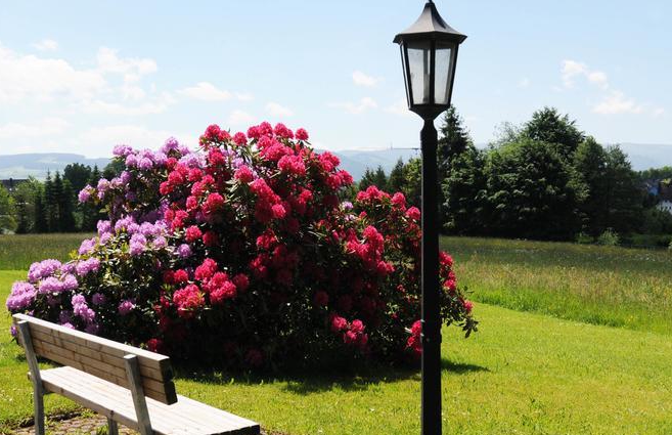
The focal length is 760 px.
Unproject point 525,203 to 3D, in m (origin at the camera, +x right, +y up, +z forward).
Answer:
(15.51, 1.18, 61.95)

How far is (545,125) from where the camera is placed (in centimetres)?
7666

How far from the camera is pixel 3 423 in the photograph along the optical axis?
707 cm

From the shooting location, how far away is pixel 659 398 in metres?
8.34

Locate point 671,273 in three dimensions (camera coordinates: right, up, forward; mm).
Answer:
(11340, -1892, 25126)

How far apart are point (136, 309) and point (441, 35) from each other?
6.81m

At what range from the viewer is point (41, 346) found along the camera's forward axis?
19.4ft

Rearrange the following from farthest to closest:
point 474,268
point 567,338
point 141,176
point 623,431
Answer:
point 474,268 > point 567,338 > point 141,176 > point 623,431

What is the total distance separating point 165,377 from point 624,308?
14.7m

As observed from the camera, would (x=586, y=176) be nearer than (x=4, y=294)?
No

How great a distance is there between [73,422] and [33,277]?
12.9 ft

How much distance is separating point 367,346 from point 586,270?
16867 mm

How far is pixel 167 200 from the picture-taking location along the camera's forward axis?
436 inches

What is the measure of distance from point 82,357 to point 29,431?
220 centimetres

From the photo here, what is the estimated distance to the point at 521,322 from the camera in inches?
618

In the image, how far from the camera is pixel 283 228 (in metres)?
9.86

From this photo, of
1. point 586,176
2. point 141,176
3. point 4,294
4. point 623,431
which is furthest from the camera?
point 586,176

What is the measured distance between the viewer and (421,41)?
4278 mm

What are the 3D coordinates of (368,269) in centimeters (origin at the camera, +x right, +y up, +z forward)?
(43, -69, 1000)

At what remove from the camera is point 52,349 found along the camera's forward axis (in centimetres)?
571

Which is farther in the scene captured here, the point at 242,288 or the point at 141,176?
the point at 141,176

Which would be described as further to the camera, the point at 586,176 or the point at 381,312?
the point at 586,176

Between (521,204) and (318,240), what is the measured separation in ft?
178
